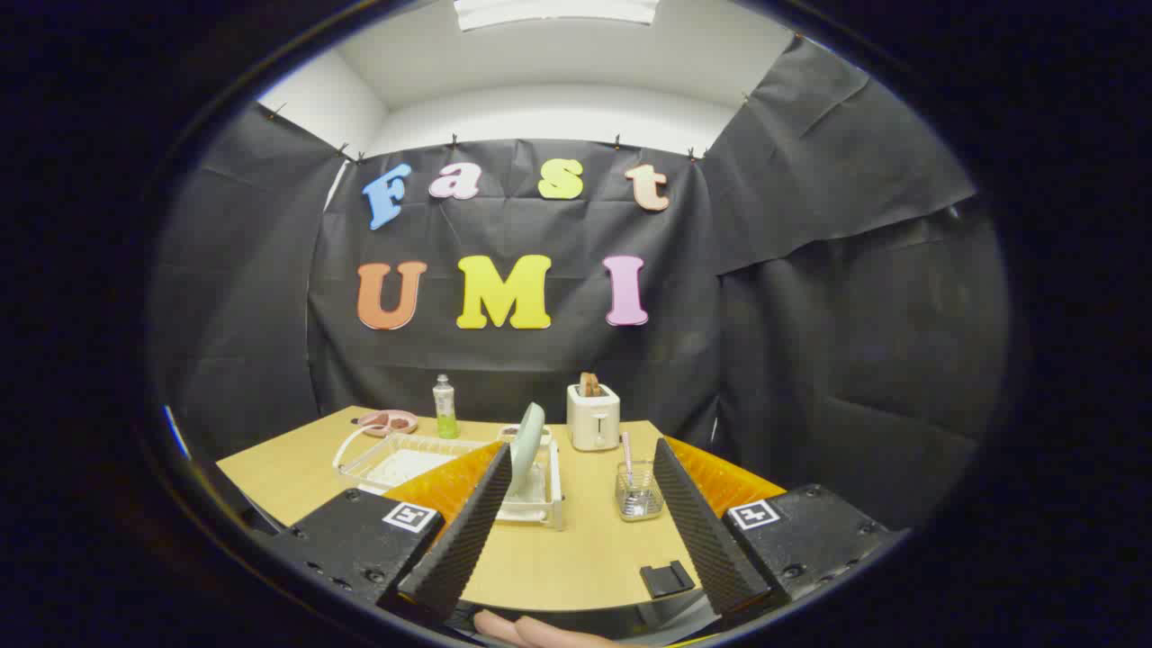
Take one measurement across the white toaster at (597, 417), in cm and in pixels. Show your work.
True size ≈ 13.2 cm
Edge pixels: (567, 417), (618, 417)
Size in the image = 618 - 567 = 51 px
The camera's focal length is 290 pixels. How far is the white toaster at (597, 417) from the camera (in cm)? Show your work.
Depth = focal length · true size / size in the image = 290 · 13.2 / 51 = 75.1 cm
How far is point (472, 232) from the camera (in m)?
1.005
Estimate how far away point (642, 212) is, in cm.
113.7
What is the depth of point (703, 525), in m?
0.065
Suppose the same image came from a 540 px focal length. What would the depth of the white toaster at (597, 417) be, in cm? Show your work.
Depth = focal length · true size / size in the image = 540 · 13.2 / 51 = 139.8 cm
